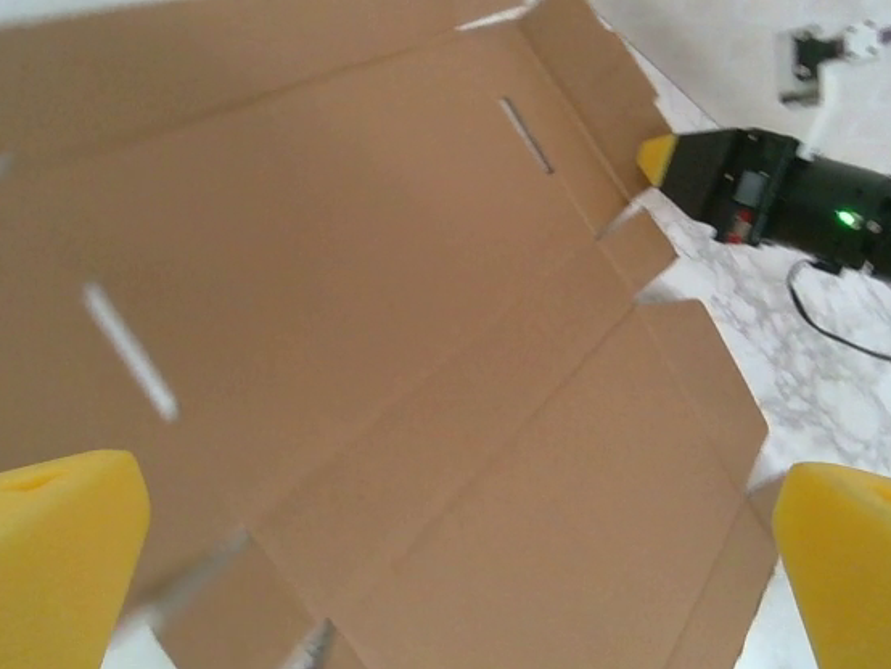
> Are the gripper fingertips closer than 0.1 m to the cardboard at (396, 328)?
No.
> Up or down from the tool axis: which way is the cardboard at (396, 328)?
Down.
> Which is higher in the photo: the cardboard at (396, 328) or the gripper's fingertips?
The cardboard at (396, 328).
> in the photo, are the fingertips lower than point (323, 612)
No.
